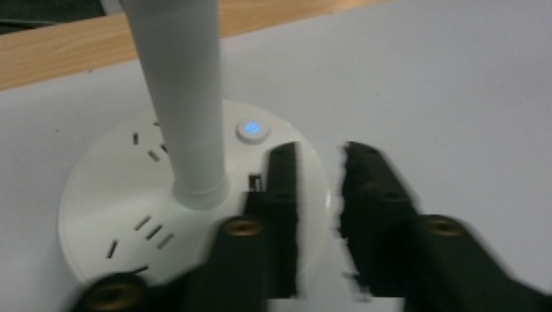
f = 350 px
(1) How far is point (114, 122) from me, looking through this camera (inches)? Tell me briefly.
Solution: 8.5 inches, roughly.
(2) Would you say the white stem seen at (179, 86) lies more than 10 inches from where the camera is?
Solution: No.
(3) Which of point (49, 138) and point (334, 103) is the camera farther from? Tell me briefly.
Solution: Point (334, 103), it's more distant.
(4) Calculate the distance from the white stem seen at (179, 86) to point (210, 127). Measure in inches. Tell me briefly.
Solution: About 0.8 inches, straight-line.
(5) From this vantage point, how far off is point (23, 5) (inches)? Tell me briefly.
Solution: The camera is 50.4 inches from point (23, 5).
